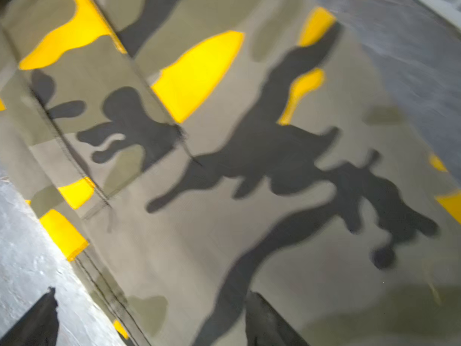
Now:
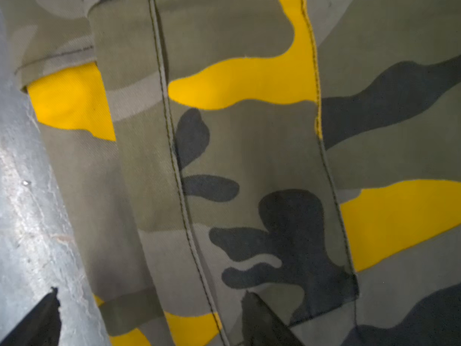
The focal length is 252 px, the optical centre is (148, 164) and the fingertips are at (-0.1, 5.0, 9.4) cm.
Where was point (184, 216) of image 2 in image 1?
[53, 130]
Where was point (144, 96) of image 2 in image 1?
[7, 75]
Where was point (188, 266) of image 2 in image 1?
[67, 159]
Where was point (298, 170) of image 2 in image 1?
[116, 77]
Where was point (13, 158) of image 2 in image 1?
out of view
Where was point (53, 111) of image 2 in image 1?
out of view
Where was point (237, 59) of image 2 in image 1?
[51, 32]
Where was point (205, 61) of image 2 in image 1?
[36, 42]
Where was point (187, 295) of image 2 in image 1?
[66, 173]
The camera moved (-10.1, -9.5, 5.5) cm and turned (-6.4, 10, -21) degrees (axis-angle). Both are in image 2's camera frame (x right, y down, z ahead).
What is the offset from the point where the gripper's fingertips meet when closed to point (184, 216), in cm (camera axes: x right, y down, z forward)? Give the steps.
In image 1: (53, 130)
Lens distortion: small
Corrected for the turn = (53, 130) rotated by (6.4, -10, 21) degrees = (23, 53)
Shift in y = 53 − 216 = -163 px
Pixels from centre = 53 − 164 = -111 px
Depth = (focal length × move down − pixels from centre × move ahead) / shift = (252 × (-9.5) − (-111) × 5.5) / (-163) = (-2394 − (-610.5)) / (-163) = -1783.5 / (-163) = 10.9 cm
Right of the camera ≈ 1.5 cm
Down from the camera ≈ 2.1 cm
From the fingertips = (right, down, depth) − fingertips = (1.5, 2.1, 10.9) − (-0.1, 5.0, 9.4) = (1.6, -2.9, 1.5) cm
If I closed now, would that point be between the fingertips? no
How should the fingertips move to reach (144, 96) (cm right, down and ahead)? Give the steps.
In image 1: (7, 75)
Lens distortion: small
Corrected for the turn = (7, 75) rotated by (6.4, -10, 21) degrees = (-11, -33)
Shift in x = -11 − 144 = -155 px
Pixels from centre = -11 − 148 = -159 px
Depth = (focal length × move right − pixels from centre × move ahead) / shift = (252 × (-10.1) − (-159) × 5.5) / (-155) = (-2545.2 − (-874.5)) / (-155) = -1670.7 / (-155) = 10.8 cm
Right of the camera ≈ -0.2 cm
Down from the camera ≈ -2.7 cm
From the fingertips = (right, down, depth) − fingertips = (-0.2, -2.7, 10.8) − (-0.1, 5.0, 9.4) = (-0.1, -7.7, 1.4) cm
If I closed now, would that point be between the fingertips? no
